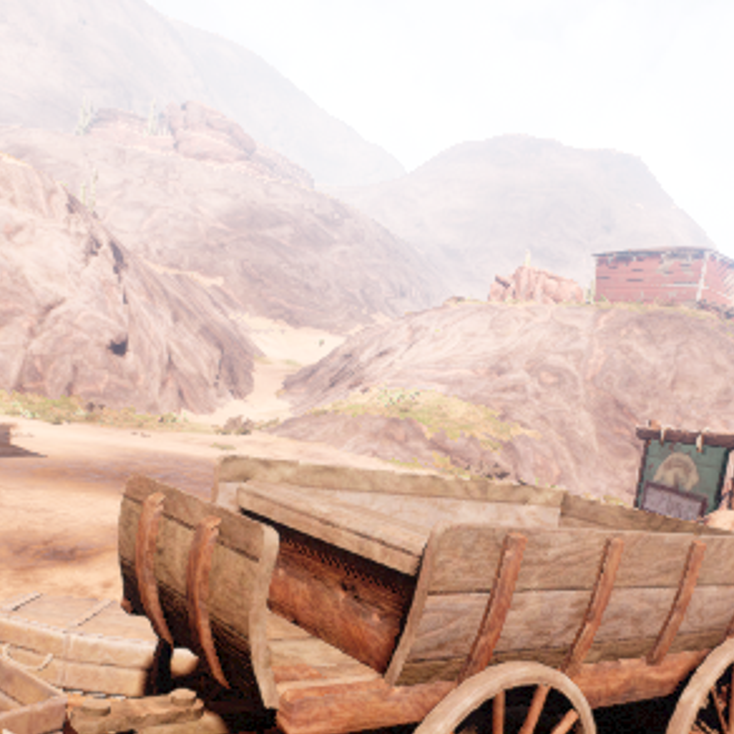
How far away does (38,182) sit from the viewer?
35.3 meters

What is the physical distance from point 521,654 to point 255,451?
22.1m

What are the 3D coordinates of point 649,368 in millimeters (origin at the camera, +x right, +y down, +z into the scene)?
(11339, 191, 32087)

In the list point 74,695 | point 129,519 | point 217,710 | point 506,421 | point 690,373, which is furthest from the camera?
point 690,373

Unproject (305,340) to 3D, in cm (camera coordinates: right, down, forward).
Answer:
(-412, -150, 5595)

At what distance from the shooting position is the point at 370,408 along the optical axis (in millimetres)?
28200

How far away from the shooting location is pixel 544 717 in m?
5.39

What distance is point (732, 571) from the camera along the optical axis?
3.88 meters

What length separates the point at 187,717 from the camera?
2.91m

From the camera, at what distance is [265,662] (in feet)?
8.29

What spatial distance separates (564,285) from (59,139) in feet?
158

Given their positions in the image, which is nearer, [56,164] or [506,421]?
[506,421]

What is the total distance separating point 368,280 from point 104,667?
65437mm

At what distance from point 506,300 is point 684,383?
11102 mm

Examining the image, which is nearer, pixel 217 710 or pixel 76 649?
pixel 217 710

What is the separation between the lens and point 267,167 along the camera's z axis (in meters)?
80.6

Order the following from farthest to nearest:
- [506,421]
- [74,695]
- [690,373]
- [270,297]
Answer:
1. [270,297]
2. [690,373]
3. [506,421]
4. [74,695]

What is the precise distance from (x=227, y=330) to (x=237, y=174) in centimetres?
2868

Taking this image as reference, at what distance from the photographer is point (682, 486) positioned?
872 centimetres

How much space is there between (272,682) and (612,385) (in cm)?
3043

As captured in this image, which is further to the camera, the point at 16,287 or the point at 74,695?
the point at 16,287

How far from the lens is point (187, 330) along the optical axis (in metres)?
38.4

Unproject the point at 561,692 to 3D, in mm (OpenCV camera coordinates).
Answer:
(753, 1257, 2935)
